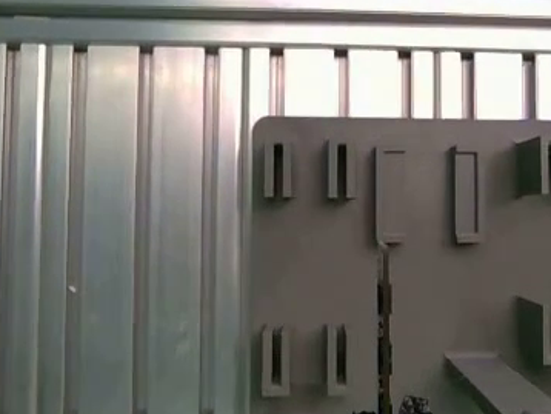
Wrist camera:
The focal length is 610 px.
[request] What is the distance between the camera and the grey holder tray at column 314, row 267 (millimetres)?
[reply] About 363 millimetres.
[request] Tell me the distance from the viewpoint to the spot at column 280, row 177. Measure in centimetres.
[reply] About 34.8 centimetres.
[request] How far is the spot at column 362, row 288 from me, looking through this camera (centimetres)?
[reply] About 36.2 centimetres.
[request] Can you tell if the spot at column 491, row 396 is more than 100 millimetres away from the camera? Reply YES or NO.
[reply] YES.
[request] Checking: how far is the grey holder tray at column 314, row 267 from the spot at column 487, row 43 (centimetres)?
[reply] About 17.5 centimetres.
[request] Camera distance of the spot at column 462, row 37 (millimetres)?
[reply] About 366 millimetres.
